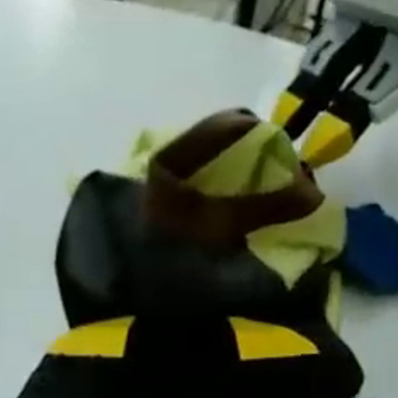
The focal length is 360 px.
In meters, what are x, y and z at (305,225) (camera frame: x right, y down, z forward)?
(0.049, 0.013, 0.162)

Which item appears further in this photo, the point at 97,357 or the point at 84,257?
the point at 84,257

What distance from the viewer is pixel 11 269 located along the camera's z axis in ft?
0.627

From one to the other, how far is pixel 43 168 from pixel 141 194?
15.2 cm

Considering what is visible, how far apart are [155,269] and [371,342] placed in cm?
14.6

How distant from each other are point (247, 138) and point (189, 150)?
0.092ft

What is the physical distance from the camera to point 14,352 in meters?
0.155

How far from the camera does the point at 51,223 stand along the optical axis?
0.222 metres

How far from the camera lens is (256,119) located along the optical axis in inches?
6.37

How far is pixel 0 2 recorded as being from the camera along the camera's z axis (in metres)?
0.643

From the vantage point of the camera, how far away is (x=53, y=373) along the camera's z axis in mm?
80

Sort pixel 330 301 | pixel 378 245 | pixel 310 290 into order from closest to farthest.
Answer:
1. pixel 310 290
2. pixel 330 301
3. pixel 378 245

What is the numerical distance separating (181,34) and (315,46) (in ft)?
1.110

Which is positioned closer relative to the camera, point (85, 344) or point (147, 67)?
point (85, 344)

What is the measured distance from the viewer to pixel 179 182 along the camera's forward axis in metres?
0.137

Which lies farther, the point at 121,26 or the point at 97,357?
the point at 121,26

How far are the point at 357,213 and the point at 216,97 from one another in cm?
20.1

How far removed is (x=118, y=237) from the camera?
133 millimetres

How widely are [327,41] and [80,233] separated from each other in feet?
0.723

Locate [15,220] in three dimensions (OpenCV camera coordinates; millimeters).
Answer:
(-121, 16, 219)

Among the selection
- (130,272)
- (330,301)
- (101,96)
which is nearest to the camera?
(130,272)

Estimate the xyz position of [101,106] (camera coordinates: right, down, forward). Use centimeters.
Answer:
(-9.6, -9.0, 33.7)

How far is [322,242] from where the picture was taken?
0.545 feet
